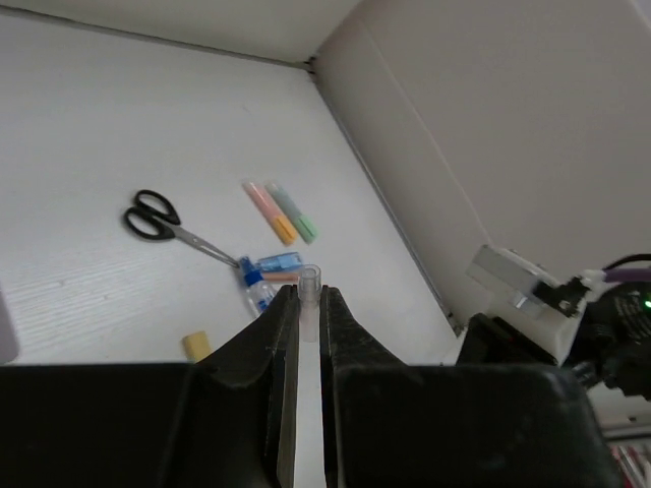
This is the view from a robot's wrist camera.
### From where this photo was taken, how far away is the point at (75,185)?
about 17.0 inches

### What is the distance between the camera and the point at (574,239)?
about 29.6 inches

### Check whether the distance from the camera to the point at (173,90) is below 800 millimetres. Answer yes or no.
yes

